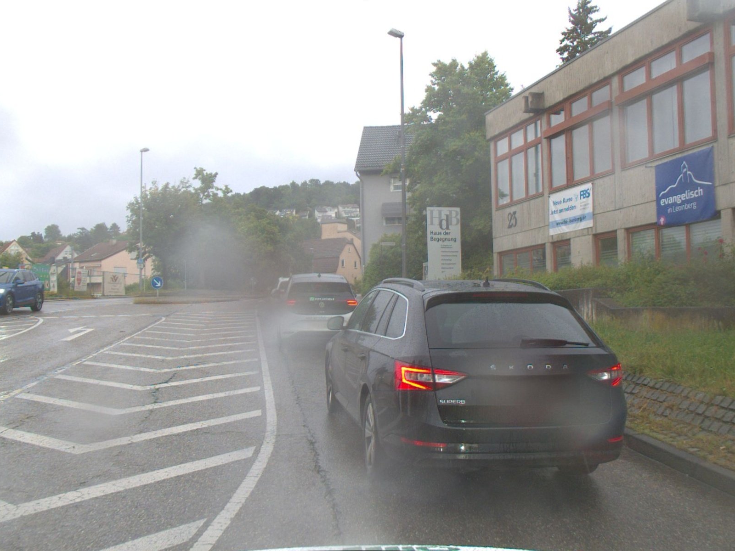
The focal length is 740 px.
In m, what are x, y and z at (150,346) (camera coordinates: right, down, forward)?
(-4.70, 1.47, 16.05)

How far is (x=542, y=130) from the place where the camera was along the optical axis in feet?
77.4

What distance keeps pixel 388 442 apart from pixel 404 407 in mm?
814

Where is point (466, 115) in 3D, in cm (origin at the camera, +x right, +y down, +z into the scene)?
(419, -642, 3118)

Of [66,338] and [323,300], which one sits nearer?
[323,300]

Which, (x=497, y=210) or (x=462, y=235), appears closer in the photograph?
(x=497, y=210)

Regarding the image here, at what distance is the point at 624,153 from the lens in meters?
19.5

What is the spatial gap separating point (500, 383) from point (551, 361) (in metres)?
0.33

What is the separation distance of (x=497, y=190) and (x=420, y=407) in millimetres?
22962

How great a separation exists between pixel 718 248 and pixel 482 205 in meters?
15.6

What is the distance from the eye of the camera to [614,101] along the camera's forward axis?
1990 cm

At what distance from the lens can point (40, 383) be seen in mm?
10586

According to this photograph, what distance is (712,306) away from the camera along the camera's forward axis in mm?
14192

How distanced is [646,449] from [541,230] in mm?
19955

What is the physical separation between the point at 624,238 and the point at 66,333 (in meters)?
14.9

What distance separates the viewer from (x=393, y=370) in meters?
4.57

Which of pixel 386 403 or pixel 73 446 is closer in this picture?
pixel 386 403

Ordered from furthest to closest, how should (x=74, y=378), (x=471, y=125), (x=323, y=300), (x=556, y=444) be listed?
(x=471, y=125)
(x=323, y=300)
(x=74, y=378)
(x=556, y=444)

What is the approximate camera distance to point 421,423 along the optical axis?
4533mm

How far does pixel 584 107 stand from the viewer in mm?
22268

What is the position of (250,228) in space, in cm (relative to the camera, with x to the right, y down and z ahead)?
(-1173, -452, 7426)

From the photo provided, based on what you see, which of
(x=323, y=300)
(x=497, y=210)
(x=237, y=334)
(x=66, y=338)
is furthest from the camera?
(x=497, y=210)

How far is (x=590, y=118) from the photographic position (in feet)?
68.2
